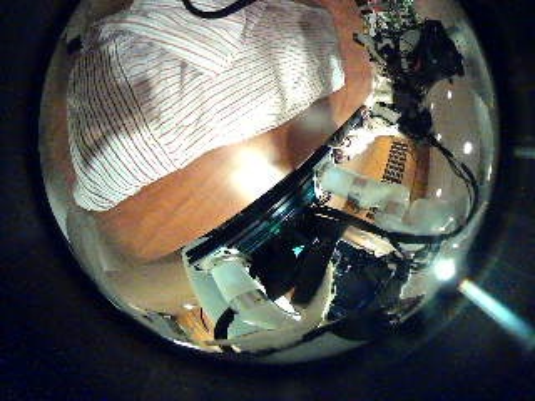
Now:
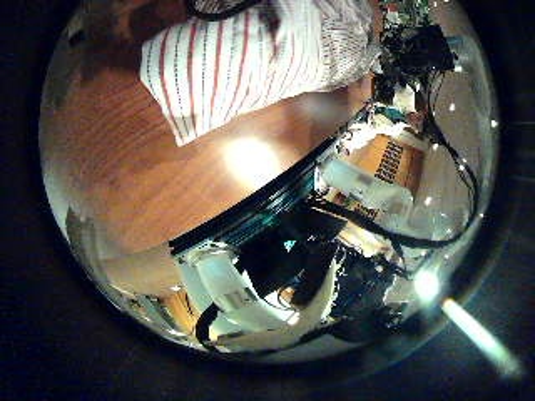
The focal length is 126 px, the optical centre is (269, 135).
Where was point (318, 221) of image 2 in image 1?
[322, 226]
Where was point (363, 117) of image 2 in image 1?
[358, 123]
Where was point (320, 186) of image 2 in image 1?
[321, 193]
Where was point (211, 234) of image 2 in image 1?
[224, 242]
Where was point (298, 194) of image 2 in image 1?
[301, 202]
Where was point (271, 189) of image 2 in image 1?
[273, 198]
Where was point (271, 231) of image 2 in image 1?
[279, 238]
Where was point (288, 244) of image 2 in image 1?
[296, 250]
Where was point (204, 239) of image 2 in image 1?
[218, 246]
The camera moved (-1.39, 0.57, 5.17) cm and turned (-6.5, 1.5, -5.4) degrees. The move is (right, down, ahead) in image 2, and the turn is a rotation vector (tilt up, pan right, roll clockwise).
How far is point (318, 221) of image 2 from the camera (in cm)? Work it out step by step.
Match in image 1: (322, 226)
Lens distortion: too large to triangulate
Estimated depth ≈ 38.1 cm
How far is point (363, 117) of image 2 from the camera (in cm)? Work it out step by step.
Match in image 1: (358, 123)
Lens distortion: too large to triangulate
Estimated depth ≈ 79.0 cm
